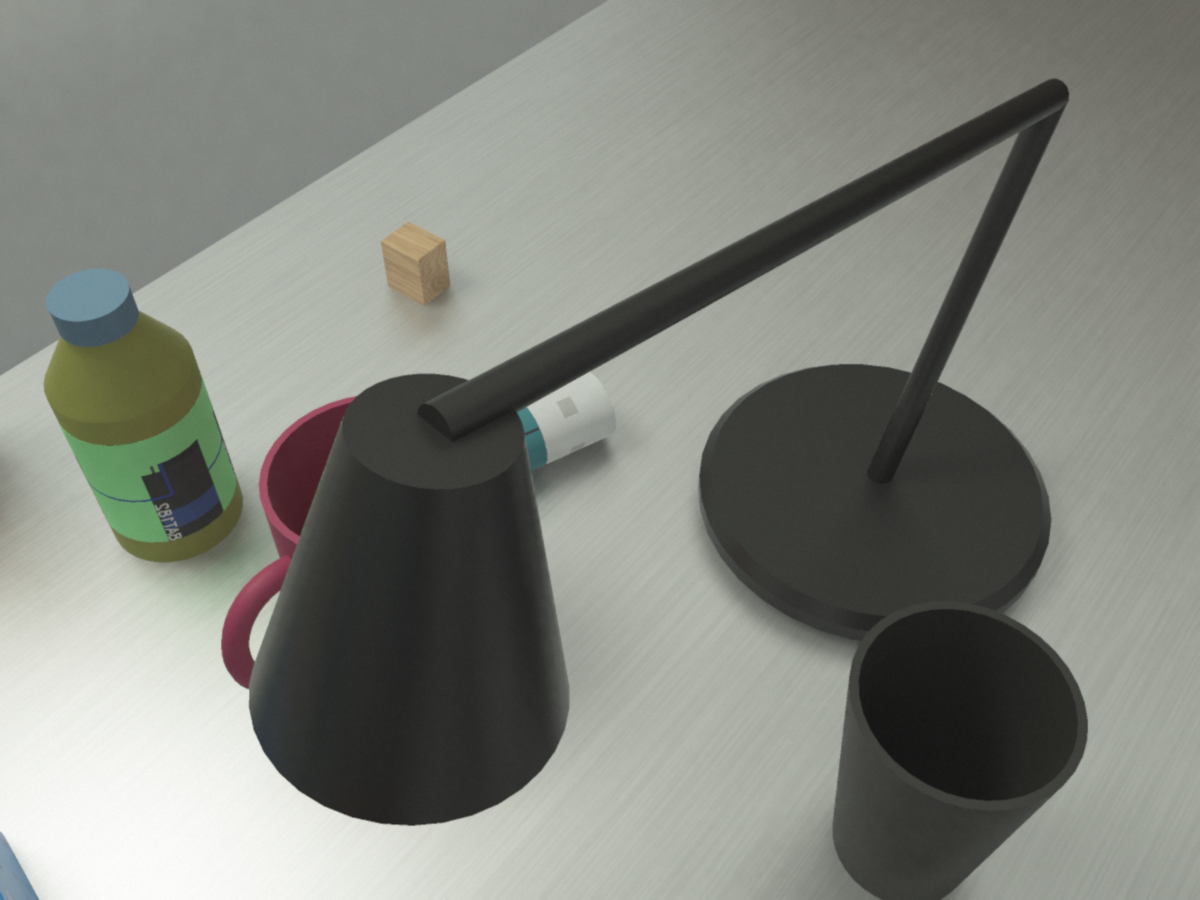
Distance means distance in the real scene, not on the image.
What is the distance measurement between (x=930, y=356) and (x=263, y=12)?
0.592m

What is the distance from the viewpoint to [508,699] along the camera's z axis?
28.2 centimetres

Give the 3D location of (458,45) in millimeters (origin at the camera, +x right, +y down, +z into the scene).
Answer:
(-124, -355, 1036)

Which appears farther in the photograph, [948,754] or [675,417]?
[675,417]

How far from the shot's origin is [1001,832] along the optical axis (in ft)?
1.190

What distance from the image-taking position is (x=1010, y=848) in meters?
0.441

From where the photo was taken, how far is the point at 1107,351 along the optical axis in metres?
0.619

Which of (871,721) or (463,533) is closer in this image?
(463,533)

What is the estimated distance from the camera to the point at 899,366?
2.001 feet

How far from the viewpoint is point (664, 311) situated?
0.981 ft

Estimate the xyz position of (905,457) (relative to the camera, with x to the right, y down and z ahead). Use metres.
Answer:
(0.141, 0.003, 0.545)

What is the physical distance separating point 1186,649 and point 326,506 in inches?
15.58

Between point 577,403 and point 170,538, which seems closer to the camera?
point 170,538

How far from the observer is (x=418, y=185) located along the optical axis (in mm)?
709

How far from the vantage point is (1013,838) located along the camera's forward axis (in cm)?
44.4

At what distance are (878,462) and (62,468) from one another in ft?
1.250

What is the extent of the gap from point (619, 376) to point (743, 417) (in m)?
0.076
